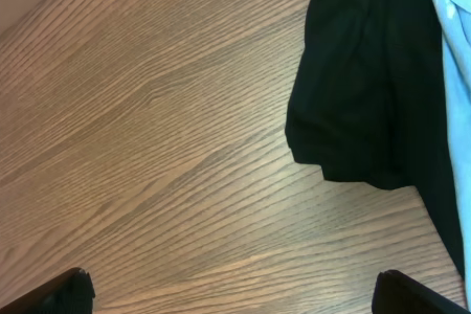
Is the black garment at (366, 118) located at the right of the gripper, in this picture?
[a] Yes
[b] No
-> [a]
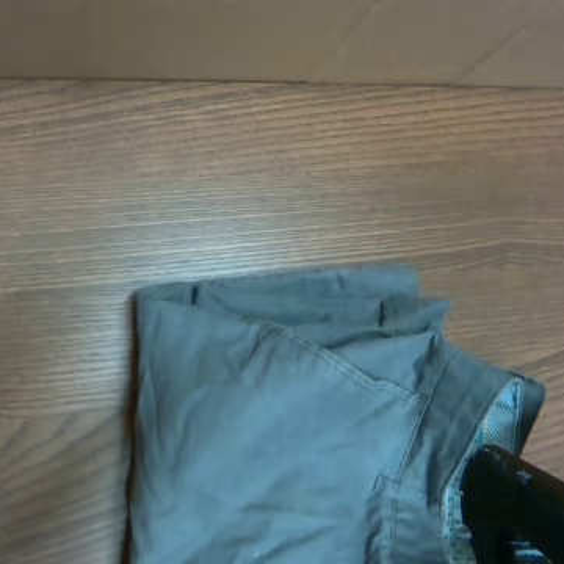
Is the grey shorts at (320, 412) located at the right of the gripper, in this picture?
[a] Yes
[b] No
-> [a]
